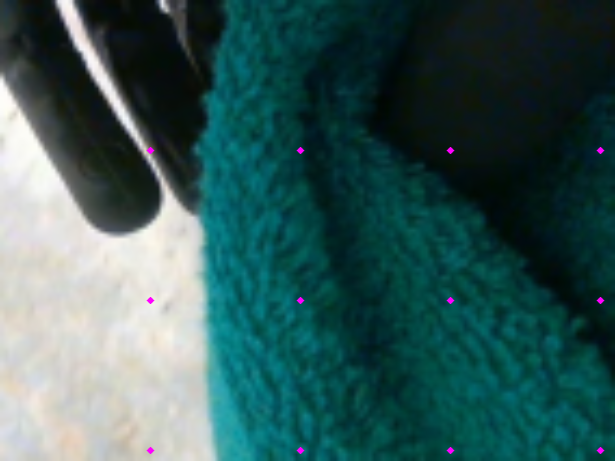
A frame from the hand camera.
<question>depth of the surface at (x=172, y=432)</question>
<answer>0.667 m.</answer>
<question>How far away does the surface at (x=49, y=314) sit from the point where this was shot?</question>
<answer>0.676 m.</answer>
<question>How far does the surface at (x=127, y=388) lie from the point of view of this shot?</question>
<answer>0.671 m.</answer>
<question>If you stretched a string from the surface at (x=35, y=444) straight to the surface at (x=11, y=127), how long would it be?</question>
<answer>0.367 m.</answer>
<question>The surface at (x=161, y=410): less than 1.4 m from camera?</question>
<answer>Yes.</answer>
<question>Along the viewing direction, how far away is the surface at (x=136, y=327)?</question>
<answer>0.687 m.</answer>
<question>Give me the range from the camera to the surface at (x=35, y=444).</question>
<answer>0.644 m.</answer>
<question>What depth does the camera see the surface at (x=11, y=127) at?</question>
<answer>0.719 m.</answer>
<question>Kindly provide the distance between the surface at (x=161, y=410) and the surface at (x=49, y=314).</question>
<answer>0.165 m.</answer>
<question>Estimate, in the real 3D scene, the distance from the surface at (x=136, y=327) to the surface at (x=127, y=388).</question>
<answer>0.067 m.</answer>
